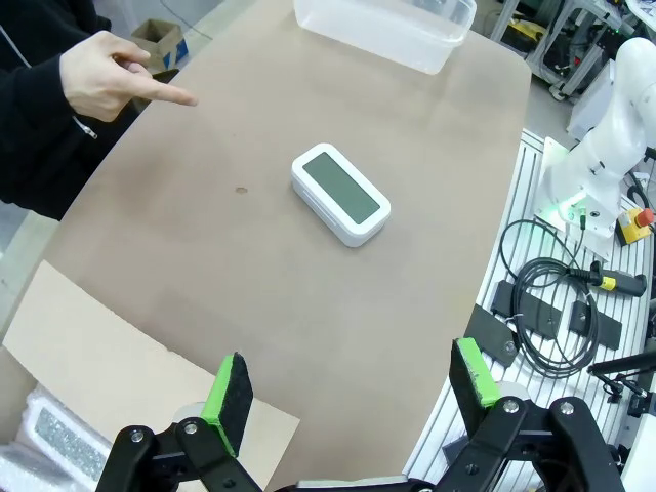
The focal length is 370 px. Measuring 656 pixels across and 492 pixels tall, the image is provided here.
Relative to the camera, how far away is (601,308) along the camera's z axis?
586 mm

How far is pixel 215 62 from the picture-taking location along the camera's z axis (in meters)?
0.513

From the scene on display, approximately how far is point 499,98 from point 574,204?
0.801 feet

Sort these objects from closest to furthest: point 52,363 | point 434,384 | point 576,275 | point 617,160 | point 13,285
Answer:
point 52,363, point 434,384, point 617,160, point 576,275, point 13,285

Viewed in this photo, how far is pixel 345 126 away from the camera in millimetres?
496

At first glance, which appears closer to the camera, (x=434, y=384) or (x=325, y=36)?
(x=434, y=384)

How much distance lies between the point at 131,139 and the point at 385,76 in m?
0.401

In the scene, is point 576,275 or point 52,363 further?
point 576,275

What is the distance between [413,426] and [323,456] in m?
0.105

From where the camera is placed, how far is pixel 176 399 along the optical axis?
0.293 m

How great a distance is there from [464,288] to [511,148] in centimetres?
26.1

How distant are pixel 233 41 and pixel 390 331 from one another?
0.521 m

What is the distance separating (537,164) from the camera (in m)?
0.673

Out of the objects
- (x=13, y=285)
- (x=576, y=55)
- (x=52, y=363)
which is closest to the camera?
(x=52, y=363)

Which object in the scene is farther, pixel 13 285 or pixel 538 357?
pixel 13 285

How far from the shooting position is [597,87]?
1.266 metres

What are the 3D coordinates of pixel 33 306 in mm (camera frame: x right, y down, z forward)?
(-324, 49, 304)

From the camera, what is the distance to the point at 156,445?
0.288 ft

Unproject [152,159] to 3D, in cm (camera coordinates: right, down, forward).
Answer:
(-24.5, -13.8, 44.6)

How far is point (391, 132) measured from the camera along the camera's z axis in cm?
50.3

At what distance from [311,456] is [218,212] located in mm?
301

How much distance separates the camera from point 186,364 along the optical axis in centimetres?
30.6

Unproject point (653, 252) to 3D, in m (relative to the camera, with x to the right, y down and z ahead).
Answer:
(0.746, -0.021, 0.633)
